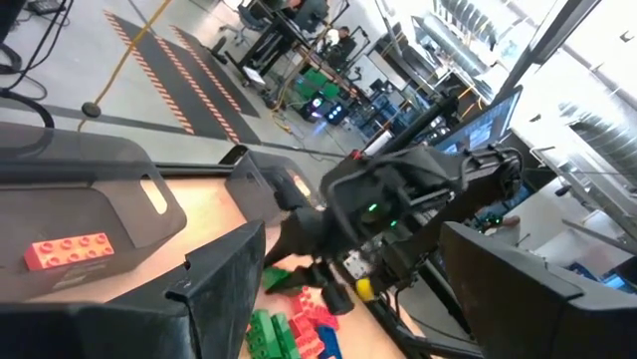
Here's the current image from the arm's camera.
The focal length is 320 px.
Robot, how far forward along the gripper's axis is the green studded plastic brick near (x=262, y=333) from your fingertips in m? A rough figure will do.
0.22
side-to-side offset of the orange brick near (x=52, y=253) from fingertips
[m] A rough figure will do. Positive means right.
-0.26
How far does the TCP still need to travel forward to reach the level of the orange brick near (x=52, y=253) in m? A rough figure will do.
0.16
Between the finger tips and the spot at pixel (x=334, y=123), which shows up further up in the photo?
the spot at pixel (x=334, y=123)
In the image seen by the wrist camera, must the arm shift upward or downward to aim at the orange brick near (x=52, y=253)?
down
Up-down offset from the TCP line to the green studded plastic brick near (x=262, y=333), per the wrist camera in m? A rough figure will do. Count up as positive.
-0.27
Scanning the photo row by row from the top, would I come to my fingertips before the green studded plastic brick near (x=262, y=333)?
yes
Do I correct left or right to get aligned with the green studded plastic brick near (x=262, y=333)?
left
